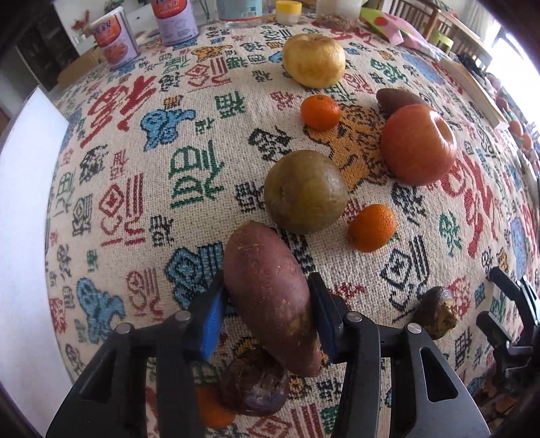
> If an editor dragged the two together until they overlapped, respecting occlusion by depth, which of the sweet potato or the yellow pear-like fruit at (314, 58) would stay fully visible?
The sweet potato
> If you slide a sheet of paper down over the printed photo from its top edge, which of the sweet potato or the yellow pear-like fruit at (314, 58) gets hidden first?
The yellow pear-like fruit
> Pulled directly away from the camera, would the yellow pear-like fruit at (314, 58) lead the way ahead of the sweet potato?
Yes
